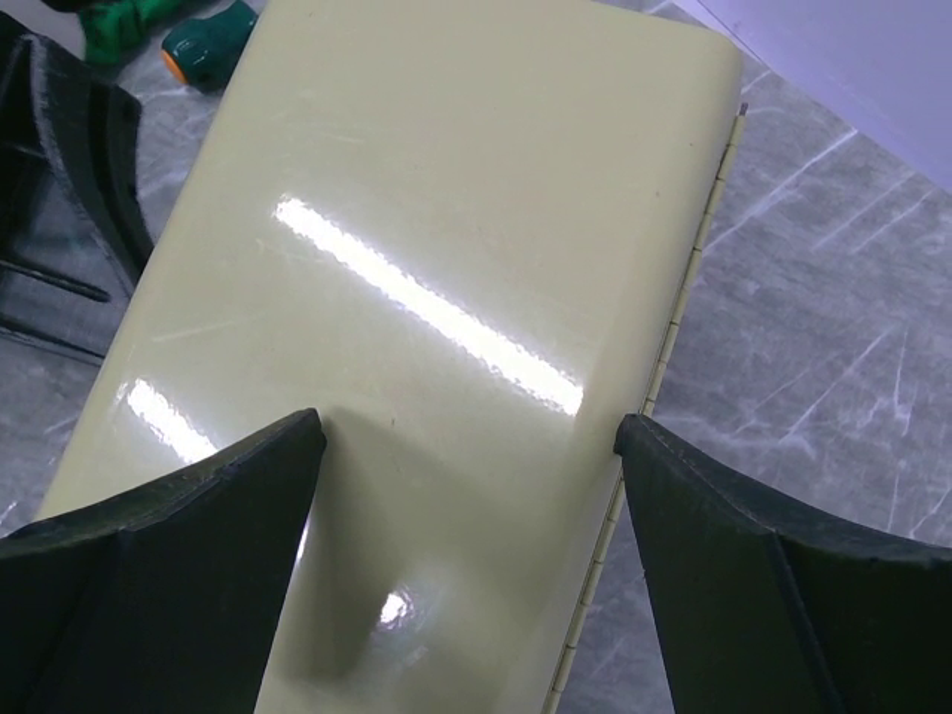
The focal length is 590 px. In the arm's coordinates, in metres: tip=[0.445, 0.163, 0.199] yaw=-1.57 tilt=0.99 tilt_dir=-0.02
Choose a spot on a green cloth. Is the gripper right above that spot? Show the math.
Green cloth: pixel (116, 26)
Going straight down, the gripper lands at: (467, 426)
Gap right in the image ≈ -0.214 m
Gap up in the image ≈ 0.235 m
Image right, in the arm's axes = (cos(yaw), sin(yaw)) = (cos(-1.57), sin(-1.57)) = (0.001, -1.000)
Image up, in the arm's axes = (-sin(yaw), cos(yaw)) = (1.000, 0.001)
Move = gap right · image right + gap up · image up = -0.214 · (0.001, -1.000) + 0.235 · (1.000, 0.001) = (0.235, 0.214) m
Target = tip + move = (0.445, 0.163) + (0.235, 0.214) = (0.680, 0.377) m
Distance to move = √(0.235² + 0.214²) = 0.318 m
Lined up (within 0.02 m)? 0.318 ≥ 0.02, so no
